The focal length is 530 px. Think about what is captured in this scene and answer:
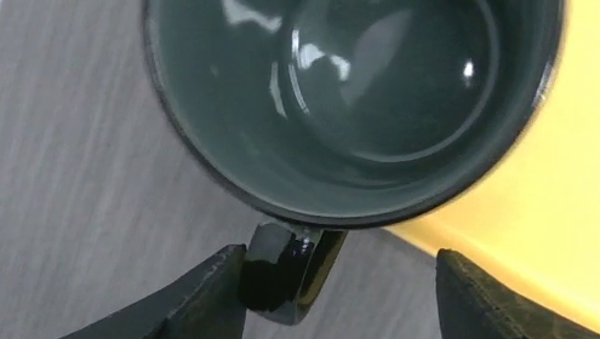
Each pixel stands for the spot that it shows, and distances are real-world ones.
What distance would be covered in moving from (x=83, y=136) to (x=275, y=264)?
14.7 centimetres

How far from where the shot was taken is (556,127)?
174mm

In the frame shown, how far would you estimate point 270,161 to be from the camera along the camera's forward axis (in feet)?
0.443

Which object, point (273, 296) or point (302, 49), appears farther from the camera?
point (302, 49)

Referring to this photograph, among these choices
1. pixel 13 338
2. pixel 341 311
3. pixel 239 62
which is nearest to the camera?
pixel 239 62

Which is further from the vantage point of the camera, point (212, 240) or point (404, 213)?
point (212, 240)

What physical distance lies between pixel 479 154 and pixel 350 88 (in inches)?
2.98

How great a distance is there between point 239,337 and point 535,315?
77 millimetres

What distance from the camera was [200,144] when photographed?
0.384ft

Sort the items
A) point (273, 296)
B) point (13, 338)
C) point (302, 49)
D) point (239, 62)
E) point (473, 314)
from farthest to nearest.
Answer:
1. point (13, 338)
2. point (302, 49)
3. point (239, 62)
4. point (273, 296)
5. point (473, 314)

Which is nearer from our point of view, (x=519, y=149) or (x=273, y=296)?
(x=273, y=296)

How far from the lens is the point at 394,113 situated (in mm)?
169

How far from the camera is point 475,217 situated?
0.185 m

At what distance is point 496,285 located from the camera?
108 millimetres

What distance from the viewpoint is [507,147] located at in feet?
0.322

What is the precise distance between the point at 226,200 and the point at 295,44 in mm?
77

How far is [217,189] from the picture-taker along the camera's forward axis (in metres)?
0.219

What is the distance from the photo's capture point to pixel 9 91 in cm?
24.7

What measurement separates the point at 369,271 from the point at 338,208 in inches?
3.79

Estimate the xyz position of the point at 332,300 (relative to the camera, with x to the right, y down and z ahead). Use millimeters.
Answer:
(13, 53, 207)

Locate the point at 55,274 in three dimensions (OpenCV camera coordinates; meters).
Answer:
(-0.111, 0.048, 0.248)

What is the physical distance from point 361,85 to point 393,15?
24mm

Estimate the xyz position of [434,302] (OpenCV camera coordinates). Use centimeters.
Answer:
(5.2, 5.1, 19.4)
